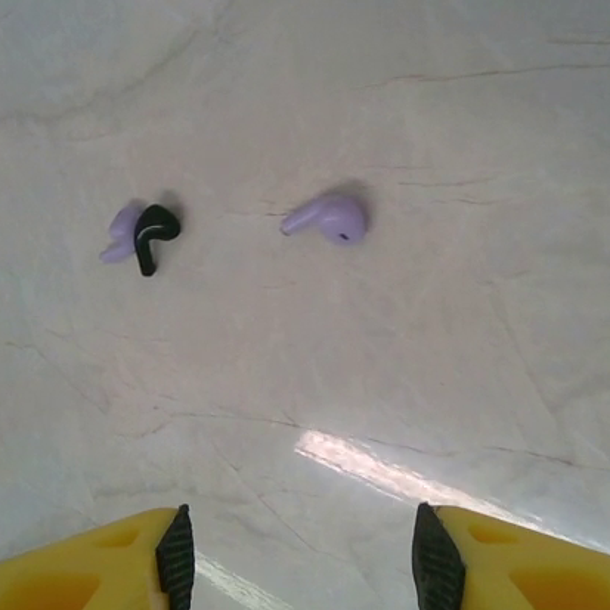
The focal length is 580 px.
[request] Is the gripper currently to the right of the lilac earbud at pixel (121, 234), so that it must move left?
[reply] Yes
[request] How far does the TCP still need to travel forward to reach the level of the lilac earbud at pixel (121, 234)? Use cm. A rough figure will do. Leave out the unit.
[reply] 17
